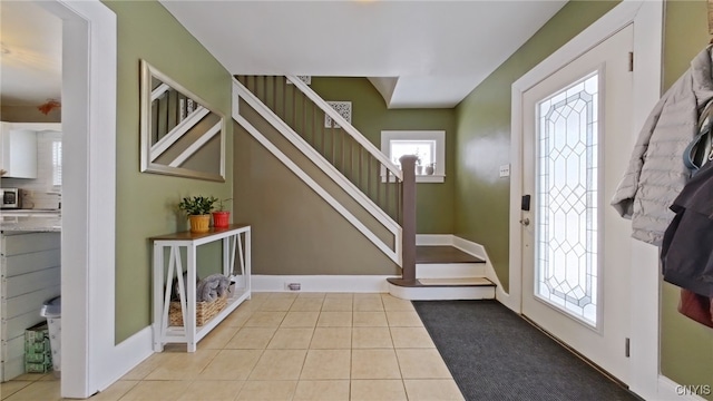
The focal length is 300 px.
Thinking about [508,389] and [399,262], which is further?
[399,262]

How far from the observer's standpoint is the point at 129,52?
182cm

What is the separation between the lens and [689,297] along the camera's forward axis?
101cm

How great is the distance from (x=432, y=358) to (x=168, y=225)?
2.10 meters

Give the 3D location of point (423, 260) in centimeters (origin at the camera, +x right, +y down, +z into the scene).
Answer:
(77, 69, 342)

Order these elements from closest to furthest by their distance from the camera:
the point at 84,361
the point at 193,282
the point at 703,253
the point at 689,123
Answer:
1. the point at 703,253
2. the point at 689,123
3. the point at 84,361
4. the point at 193,282

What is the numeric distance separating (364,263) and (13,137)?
5156 millimetres

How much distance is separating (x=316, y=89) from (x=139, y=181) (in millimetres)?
3068

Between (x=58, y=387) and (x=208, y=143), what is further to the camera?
(x=208, y=143)

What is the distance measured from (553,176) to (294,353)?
2266 mm

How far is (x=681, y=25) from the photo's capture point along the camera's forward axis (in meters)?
1.37

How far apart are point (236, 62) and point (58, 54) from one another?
1577mm

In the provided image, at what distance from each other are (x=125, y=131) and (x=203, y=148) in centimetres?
96

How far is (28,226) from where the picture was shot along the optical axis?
1695 mm

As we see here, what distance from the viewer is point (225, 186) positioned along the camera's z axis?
3.22 m

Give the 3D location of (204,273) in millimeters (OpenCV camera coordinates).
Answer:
(-1409, 676, 2758)

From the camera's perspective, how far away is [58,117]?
4.32m

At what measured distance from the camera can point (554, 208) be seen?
223cm

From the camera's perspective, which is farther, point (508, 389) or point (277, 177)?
point (277, 177)

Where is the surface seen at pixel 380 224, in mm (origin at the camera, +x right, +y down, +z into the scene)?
(265, 265, 3295)

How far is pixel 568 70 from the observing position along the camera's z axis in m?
2.06

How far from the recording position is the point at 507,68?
2873 mm

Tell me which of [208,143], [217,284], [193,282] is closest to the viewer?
[193,282]
